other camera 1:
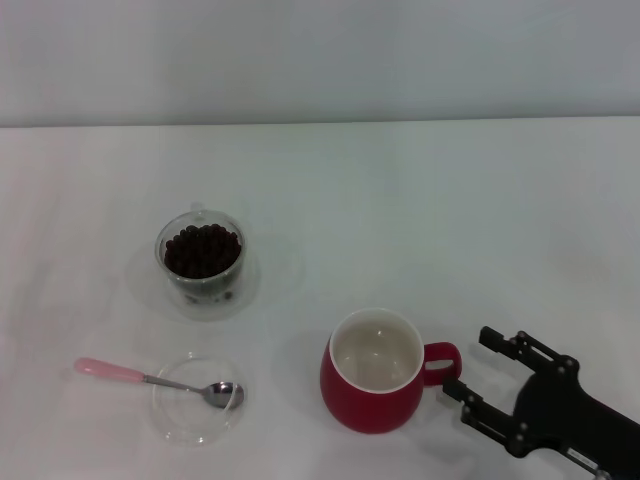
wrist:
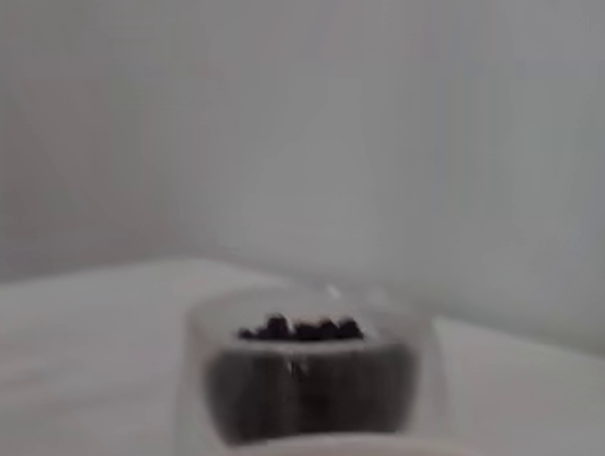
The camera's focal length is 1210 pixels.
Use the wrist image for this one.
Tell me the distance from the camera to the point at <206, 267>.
84.0 cm
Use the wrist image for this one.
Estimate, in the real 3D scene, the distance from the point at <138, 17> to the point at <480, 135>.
31.2 cm
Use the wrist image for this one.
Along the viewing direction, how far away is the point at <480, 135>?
66.4 cm
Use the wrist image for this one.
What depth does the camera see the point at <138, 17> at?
86.7 cm
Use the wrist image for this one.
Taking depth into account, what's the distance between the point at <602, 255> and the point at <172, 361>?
23.4 cm
